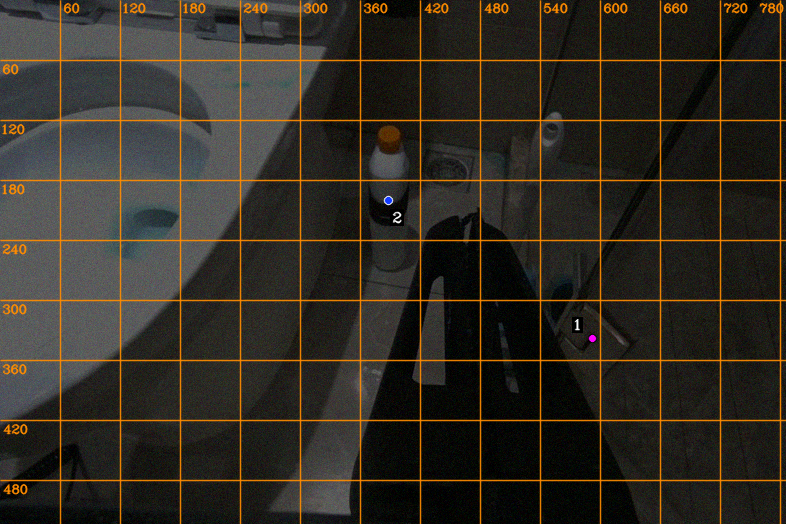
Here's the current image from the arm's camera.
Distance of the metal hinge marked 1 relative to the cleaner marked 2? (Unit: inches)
roughly 14.2 in

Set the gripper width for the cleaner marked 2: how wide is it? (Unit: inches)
roughly 2.4 in

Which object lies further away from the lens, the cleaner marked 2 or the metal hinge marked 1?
the cleaner

